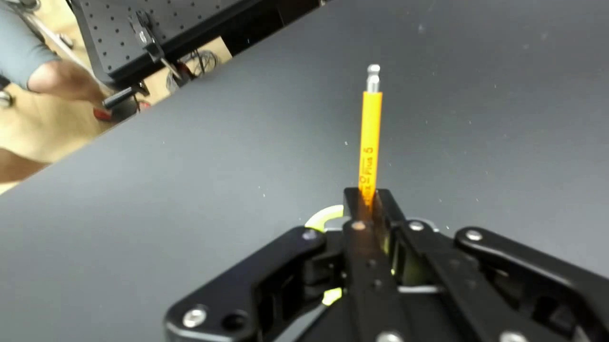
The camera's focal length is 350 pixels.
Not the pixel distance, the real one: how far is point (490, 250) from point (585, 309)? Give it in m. 0.027 metres
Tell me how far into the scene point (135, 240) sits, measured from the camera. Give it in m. 0.443 metres
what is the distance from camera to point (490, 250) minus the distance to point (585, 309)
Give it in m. 0.020 metres
